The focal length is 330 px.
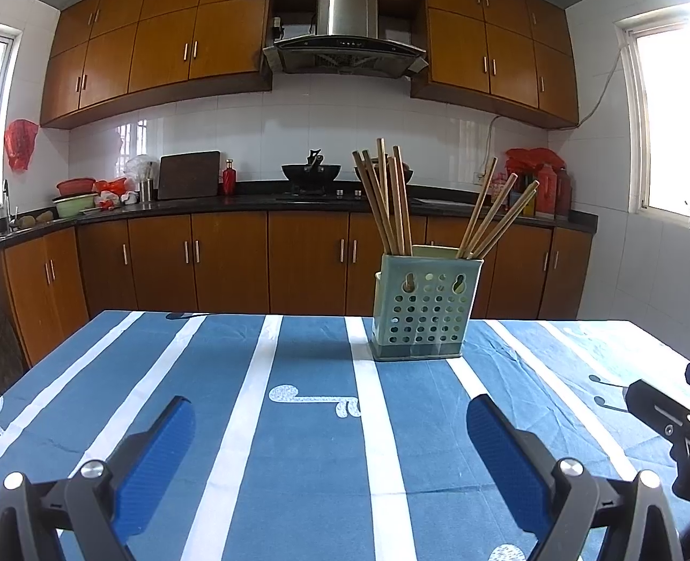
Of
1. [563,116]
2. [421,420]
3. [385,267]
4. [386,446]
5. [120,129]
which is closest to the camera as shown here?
[386,446]

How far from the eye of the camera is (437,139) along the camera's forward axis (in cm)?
195.5

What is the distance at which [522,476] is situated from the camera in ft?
0.219

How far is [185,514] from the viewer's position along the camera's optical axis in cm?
17.5

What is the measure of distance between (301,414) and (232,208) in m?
1.312

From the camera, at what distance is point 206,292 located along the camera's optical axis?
1536 millimetres

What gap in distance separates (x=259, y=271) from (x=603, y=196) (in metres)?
2.042

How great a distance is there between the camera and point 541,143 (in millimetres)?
1991

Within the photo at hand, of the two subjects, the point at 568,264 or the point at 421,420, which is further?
the point at 568,264

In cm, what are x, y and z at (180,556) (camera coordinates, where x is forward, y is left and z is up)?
(13.9, 10.8, -17.9)

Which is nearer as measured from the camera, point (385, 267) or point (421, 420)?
point (421, 420)

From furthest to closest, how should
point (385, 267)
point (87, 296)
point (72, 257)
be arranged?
1. point (87, 296)
2. point (72, 257)
3. point (385, 267)

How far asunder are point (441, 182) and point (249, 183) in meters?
1.220

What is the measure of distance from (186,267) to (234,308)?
1.047 feet

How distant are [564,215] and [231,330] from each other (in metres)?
2.133

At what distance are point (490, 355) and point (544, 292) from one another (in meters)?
1.577

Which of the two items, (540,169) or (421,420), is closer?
(421,420)

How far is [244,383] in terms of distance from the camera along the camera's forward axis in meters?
0.351

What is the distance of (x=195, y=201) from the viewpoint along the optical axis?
162.7cm

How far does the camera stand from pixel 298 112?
184.9cm

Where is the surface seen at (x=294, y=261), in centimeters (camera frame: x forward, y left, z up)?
(153.2, 23.5, 9.2)

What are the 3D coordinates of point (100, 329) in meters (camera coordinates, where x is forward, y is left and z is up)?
(0.436, 0.408, -0.074)

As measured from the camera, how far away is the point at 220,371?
1.210ft
